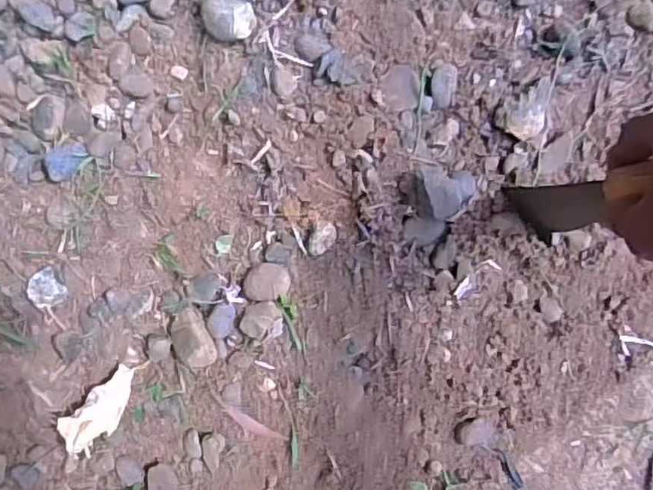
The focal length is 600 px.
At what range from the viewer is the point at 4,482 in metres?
0.475

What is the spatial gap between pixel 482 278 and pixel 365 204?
120 mm

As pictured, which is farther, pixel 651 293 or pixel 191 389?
pixel 651 293

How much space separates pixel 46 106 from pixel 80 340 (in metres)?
0.196

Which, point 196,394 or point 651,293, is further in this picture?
point 651,293

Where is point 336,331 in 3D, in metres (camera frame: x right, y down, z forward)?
(0.007, 0.075, 0.505)

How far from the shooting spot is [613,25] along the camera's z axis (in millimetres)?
534

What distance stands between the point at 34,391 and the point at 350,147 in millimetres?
336

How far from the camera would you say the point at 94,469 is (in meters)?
0.481

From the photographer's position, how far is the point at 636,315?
0.556 m

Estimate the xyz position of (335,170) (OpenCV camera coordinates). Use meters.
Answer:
(0.006, -0.059, 0.524)

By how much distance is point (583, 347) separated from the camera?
0.546 metres

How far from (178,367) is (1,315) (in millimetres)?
156

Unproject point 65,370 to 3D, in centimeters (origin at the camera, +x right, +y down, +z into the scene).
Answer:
(-22.3, 10.8, 49.1)

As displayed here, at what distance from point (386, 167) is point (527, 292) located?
16.6 centimetres

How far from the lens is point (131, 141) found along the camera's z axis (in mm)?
510

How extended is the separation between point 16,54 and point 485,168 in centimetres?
40.1

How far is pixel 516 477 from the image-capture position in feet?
1.714

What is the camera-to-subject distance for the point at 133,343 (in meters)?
0.494

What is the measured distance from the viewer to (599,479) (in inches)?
21.12
